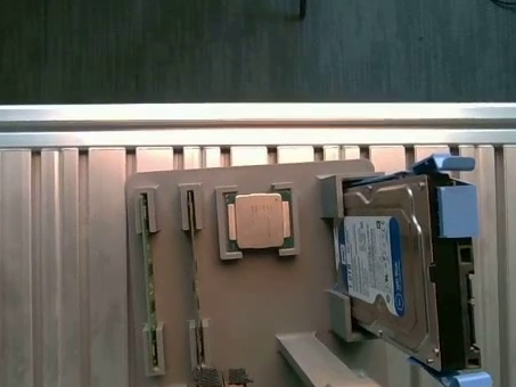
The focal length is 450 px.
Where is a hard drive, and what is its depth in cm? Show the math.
Location: (404, 272)
Endpoints: (402, 177), (410, 354)
Size in the image = sqrt((410 - 402)^2 + (354 - 177)^2) = 177 px
Physical size ≈ 10.1 cm
Distance = focal length * physical size / size in the image = 450 * 10.1 / 177 = 25.7 cm
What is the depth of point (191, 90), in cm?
124.0
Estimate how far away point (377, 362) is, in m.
0.374
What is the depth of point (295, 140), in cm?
38.5
